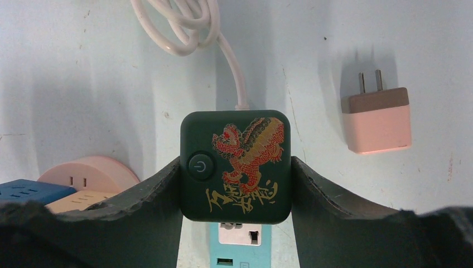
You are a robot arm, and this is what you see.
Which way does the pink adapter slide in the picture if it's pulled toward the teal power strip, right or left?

left

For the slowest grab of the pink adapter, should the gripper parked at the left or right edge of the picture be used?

left

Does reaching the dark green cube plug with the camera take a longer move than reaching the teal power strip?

no

